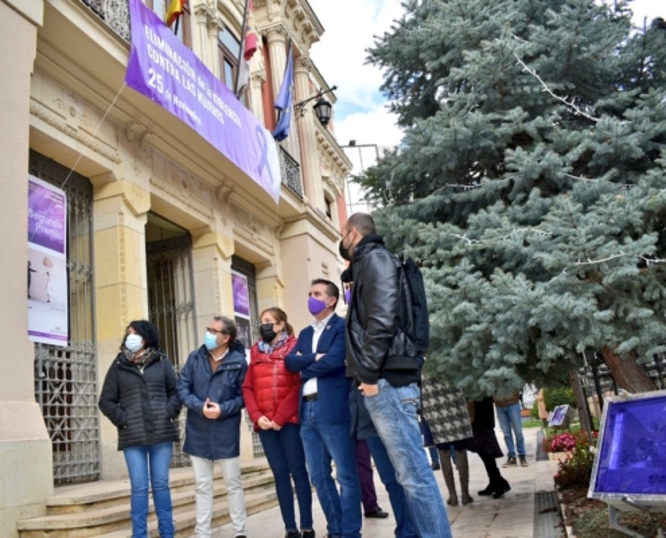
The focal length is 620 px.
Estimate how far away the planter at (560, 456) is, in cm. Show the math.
Edge pixels: (548, 456), (570, 454)
Actual size ≈ 38.2 cm
Size in the image = √((570 - 548)² + (456 - 454)²) = 22 px
Depth = focal length · actual size / size in the image = 620 · 38.2 / 22 = 1076.5 cm
